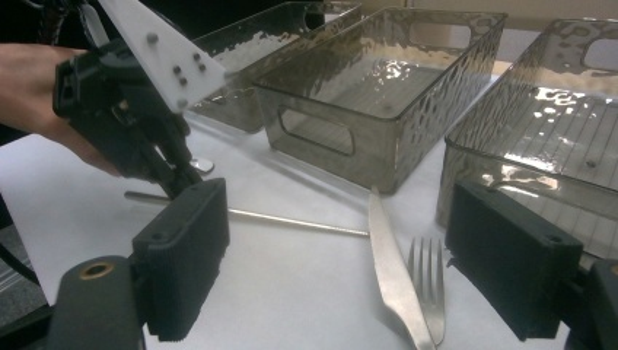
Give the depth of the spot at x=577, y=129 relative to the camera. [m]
around 0.302 meters
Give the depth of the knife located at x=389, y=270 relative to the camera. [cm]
around 20.3 centimeters
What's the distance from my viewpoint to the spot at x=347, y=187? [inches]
around 11.2 inches
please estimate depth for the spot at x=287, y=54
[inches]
around 14.8 inches
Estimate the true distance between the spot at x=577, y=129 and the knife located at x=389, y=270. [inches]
around 9.9 inches
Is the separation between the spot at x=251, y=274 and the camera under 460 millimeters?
yes
